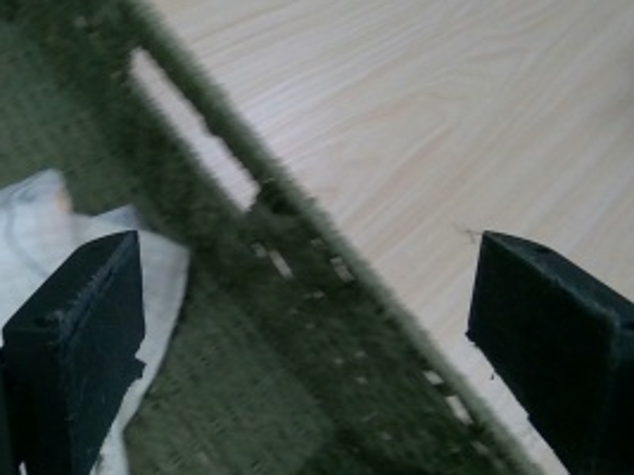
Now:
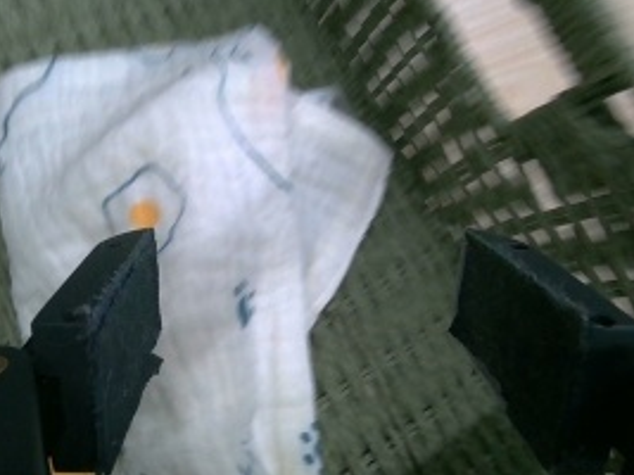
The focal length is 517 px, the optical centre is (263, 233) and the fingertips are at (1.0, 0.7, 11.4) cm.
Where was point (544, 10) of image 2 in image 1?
[223, 139]
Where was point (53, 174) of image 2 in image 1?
out of view
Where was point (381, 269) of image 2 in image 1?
[197, 348]
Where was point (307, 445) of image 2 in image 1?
out of view
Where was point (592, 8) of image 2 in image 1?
[242, 136]
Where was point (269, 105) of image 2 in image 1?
[55, 234]
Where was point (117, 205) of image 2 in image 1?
out of view
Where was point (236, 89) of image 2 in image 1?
[23, 226]
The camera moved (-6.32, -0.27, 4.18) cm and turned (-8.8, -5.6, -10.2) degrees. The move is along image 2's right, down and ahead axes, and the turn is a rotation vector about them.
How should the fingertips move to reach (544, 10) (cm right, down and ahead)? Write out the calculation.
Same point in image 1: (223, 139)
Lens distortion: small
With the camera's turn undone = (223, 139) rotated by (8.8, 5.6, 10.2) degrees = (298, 53)
Disparity in x = 298 - 544 = -246 px
Pixels from centre = 298 - 263 = 35 px
Depth = (focal length * move right - pixels from centre * move ahead) / disparity = (517 * (-6.32) - 35 * 4.18) / (-246) = (-3267.44 - 146.3) / (-246) = -3413.74 / (-246) = 13.9 cm
Right of the camera = (x - centre x) * depth / focal length = (544 - 263) * 13.9 / 517 = 7.6 cm
Down from the camera = (y - centre y) * depth / focal length = (10 - 233) * 13.9 / 517 = -6.0 cm
Offset = (right, down, depth) - fingertips = (7.6, -6.0, 13.9) - (1.0, 0.7, 11.4) = (6.6, -6.7, 2.5) cm
Between the fingers? no
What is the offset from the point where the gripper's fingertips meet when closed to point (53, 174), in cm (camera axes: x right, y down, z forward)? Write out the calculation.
Same point in image 1: out of view, so can't triangulate
Estimated depth ≈ 17.0 cm
Right of the camera = (x - centre x) * depth / focal length = (53 - 263) * 17.0 / 517 = -6.9 cm
Down from the camera = (y - centre y) * depth / focal length = (174 - 233) * 17.0 / 517 = -1.9 cm
Offset = (right, down, depth) - fingertips = (-6.9, -1.9, 17.0) - (1.0, 0.7, 11.4) = (-7.9, -2.6, 5.6) cm
Between the fingers? no
